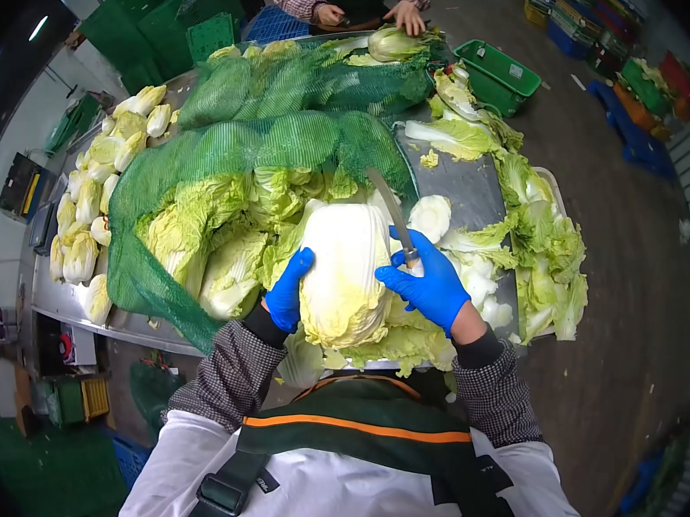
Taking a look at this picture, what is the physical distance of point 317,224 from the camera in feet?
1.014

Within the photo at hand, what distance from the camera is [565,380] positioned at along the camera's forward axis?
92.7 cm

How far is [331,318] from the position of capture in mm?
303

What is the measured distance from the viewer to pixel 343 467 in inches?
7.25

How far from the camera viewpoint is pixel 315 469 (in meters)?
0.172

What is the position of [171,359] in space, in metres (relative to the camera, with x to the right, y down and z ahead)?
(-1.242, 0.705, 1.528)

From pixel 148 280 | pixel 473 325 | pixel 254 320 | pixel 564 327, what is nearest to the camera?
pixel 473 325

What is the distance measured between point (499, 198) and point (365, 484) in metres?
0.624

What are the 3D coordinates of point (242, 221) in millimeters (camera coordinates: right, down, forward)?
(-223, -81, 551)

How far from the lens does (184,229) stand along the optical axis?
424 mm

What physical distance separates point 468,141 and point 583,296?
610 millimetres

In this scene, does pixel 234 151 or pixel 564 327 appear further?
pixel 564 327

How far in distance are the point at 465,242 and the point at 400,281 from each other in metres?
0.324

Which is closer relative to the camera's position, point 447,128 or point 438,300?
point 438,300

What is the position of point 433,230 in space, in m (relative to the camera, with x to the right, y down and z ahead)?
(0.172, -0.056, 0.501)

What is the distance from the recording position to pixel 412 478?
173mm

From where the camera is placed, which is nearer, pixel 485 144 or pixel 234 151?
pixel 234 151

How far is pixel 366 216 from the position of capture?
0.293 metres

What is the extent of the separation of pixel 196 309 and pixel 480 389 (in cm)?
45.2

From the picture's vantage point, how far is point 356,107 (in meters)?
0.660

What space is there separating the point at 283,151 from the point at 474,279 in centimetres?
43.6

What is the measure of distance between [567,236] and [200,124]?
1.075 metres

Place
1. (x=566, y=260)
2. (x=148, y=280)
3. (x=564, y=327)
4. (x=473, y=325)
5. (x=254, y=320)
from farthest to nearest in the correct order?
(x=564, y=327) > (x=566, y=260) > (x=148, y=280) > (x=254, y=320) > (x=473, y=325)
